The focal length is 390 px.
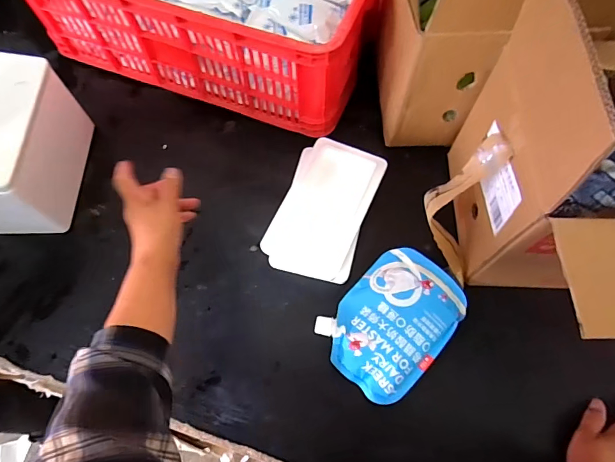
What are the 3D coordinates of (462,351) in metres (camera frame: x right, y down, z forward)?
(0.219, 0.171, 0.553)

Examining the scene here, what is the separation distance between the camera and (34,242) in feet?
2.06

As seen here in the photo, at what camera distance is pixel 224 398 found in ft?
1.76

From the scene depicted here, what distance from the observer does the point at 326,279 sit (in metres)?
0.59

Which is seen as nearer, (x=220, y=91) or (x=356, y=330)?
(x=356, y=330)

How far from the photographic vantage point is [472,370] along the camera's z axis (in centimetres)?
54.5

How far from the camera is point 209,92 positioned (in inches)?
28.07

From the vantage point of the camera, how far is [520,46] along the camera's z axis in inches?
17.11

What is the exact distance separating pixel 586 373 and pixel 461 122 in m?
0.40

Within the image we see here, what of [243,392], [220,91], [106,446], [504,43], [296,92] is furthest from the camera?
[220,91]

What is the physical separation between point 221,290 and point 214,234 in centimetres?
9.3

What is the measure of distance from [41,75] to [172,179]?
0.29 meters

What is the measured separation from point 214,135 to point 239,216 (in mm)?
172

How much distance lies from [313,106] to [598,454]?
60.6 centimetres

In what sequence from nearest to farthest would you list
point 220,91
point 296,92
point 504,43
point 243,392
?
point 504,43, point 243,392, point 296,92, point 220,91

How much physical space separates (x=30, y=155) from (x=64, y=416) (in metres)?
0.40

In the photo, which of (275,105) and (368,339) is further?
(275,105)

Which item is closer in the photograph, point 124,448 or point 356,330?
point 124,448

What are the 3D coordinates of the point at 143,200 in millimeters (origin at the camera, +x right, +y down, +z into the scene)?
(-195, -36, 467)

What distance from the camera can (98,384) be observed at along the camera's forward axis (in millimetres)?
343

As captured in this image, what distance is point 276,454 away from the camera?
1.659 feet

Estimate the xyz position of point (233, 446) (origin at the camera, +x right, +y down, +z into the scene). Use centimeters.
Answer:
(-9.8, 28.7, 51.4)

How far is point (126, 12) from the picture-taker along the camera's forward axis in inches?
24.77
